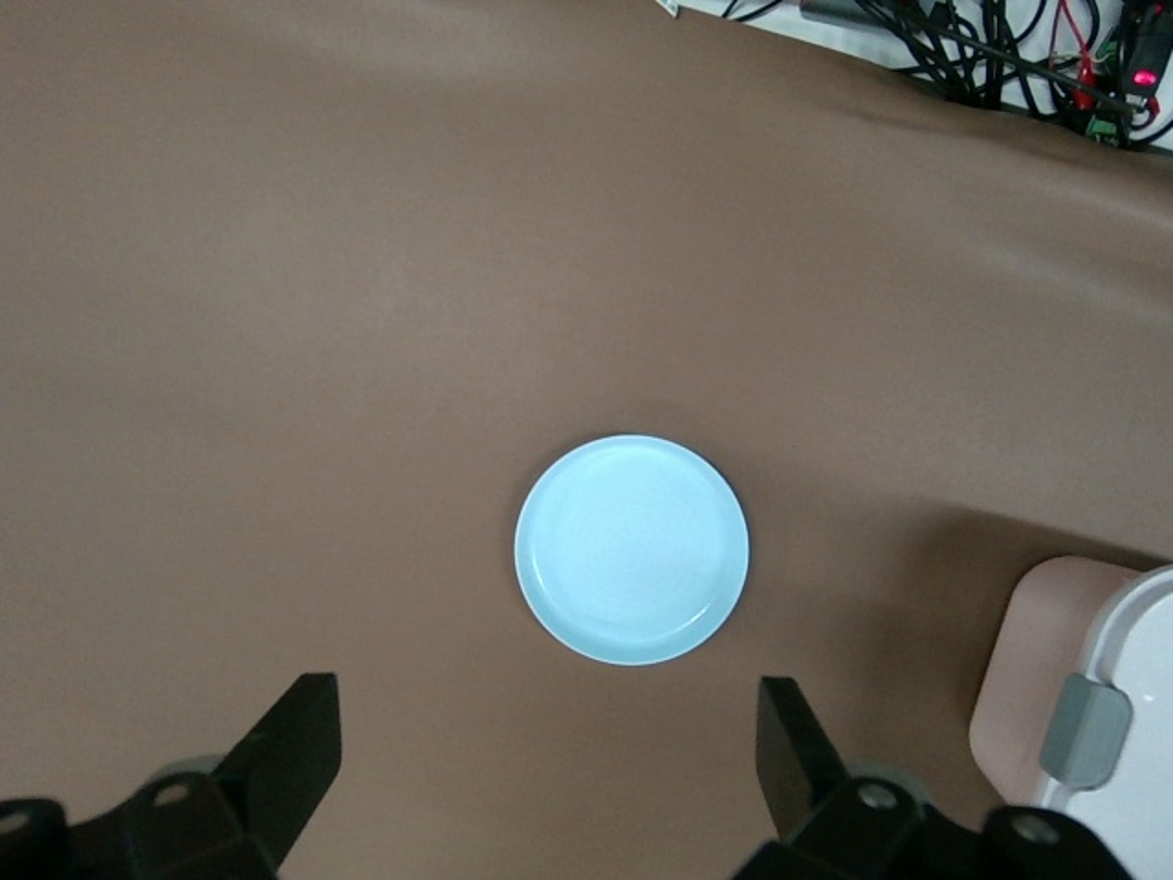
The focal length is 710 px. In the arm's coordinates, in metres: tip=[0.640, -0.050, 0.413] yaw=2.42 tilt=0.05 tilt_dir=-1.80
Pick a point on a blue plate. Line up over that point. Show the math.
Blue plate: at (633, 536)
Where the gripper would land: (593, 502)
Gap right in the image ~ 0.031 m
Gap up in the image ~ -0.028 m
Image right, in the arm's axes = (cos(yaw), sin(yaw)) = (cos(2.42), sin(2.42)) = (-0.751, 0.661)
Image up, in the arm's axes = (-sin(yaw), cos(yaw)) = (-0.661, -0.751)
Move = gap right * image right + gap up * image up = 0.031 * (-0.751, 0.661) + (-0.028) * (-0.661, -0.751) = (-0.005, 0.042) m
New position = tip + move = (0.640, -0.050) + (-0.005, 0.042) = (0.635, -0.008) m
Length of the move = sqrt((-0.005)**2 + 0.042**2) = 0.042 m
Lined up already (within 0.02 m)? 0.042 >= 0.02, so no
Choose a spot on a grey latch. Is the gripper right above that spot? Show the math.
Grey latch: at (1093, 714)
Where the gripper would land: (593, 502)
Gap right in the image ~ 0.301 m
Gap up in the image ~ -0.115 m
Image right, in the arm's axes = (cos(yaw), sin(yaw)) = (cos(2.42), sin(2.42)) = (-0.751, 0.661)
Image up, in the arm's axes = (-sin(yaw), cos(yaw)) = (-0.661, -0.751)
Move = gap right * image right + gap up * image up = 0.301 * (-0.751, 0.661) + (-0.115) * (-0.661, -0.751) = (-0.150, 0.285) m
New position = tip + move = (0.640, -0.050) + (-0.150, 0.285) = (0.490, 0.235) m
Length of the move = sqrt((-0.150)**2 + 0.285**2) = 0.322 m
Lined up (within 0.02 m)? 0.322 >= 0.02, so no
